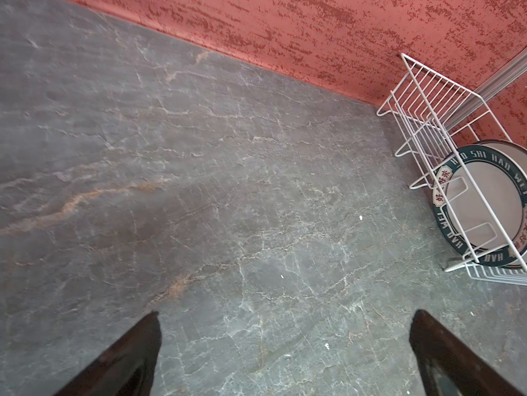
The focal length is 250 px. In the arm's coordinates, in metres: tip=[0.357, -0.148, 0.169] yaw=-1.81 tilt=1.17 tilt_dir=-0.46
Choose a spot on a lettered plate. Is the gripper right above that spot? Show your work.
Lettered plate: pixel (505, 196)
Spot straight below the gripper: (191, 362)
Offset right in the image: about 0.377 m
Offset up in the image: about 0.189 m
Image right, in the arm's axes = (cos(yaw), sin(yaw)) = (cos(-1.81), sin(-1.81)) = (-0.237, -0.972)
Image up, in the arm's axes = (-sin(yaw), cos(yaw)) = (0.972, -0.237)
Move = offset right * image right + offset up * image up = 0.377 * (-0.237, -0.972) + 0.189 * (0.972, -0.237) = (0.094, -0.411) m
Target = tip + move = (0.357, -0.148) + (0.094, -0.411) = (0.451, -0.559) m
Distance to move = sqrt(0.094^2 + (-0.411)^2) = 0.422 m
Lined up (within 0.02 m)? 0.422 >= 0.02, so no
